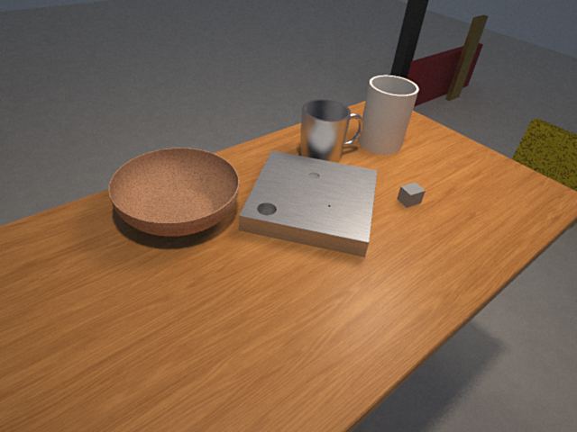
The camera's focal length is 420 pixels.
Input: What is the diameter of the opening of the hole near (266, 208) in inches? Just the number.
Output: 1.2
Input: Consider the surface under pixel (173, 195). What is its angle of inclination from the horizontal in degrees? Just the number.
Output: 0
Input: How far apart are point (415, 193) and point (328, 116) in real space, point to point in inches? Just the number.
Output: 9.3
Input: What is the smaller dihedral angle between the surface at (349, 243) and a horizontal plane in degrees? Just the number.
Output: 89
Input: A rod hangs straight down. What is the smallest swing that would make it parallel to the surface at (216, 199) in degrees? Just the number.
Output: 62
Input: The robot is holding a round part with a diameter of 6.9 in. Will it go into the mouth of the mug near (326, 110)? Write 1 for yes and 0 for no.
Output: 0
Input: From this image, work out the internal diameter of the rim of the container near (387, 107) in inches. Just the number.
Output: 3.5
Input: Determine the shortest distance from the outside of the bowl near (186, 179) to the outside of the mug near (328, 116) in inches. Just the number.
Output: 6.6
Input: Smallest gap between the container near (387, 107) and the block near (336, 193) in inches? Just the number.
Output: 4.5
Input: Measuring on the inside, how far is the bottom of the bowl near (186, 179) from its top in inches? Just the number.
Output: 2.3
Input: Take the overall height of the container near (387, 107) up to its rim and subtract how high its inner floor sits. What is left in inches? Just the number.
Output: 4.9
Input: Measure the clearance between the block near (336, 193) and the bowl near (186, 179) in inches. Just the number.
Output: 0.6
